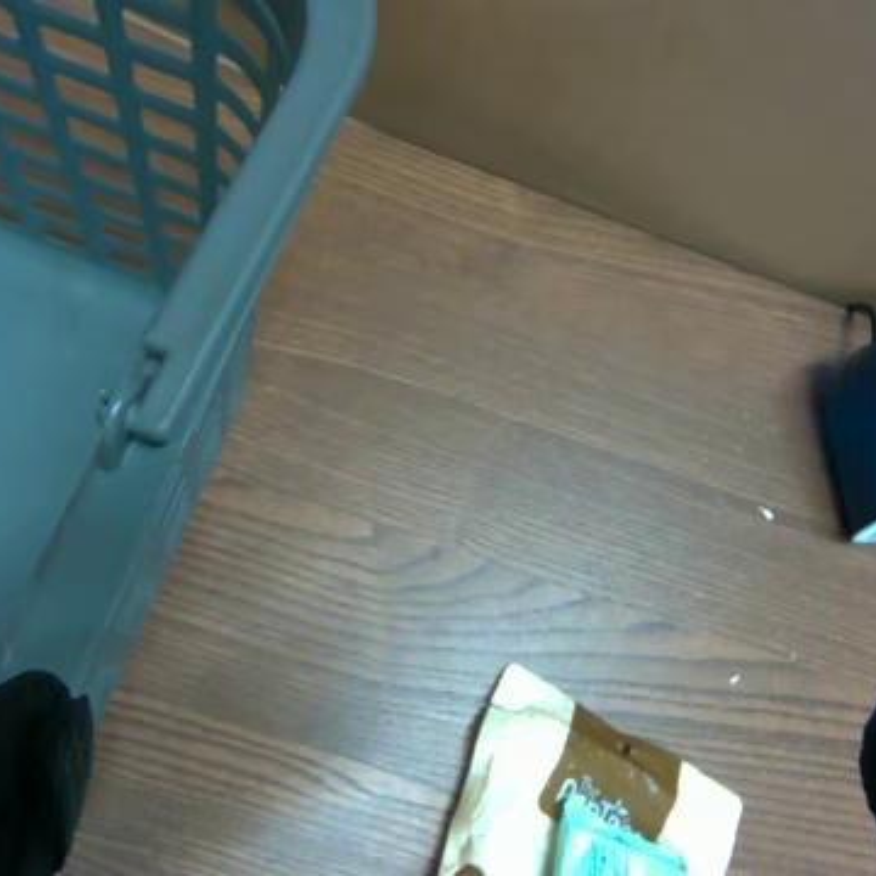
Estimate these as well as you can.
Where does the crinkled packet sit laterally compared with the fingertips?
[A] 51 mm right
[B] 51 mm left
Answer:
A
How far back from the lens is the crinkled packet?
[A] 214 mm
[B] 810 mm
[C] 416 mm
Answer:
C
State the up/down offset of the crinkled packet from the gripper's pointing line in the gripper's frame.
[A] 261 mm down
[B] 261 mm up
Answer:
A
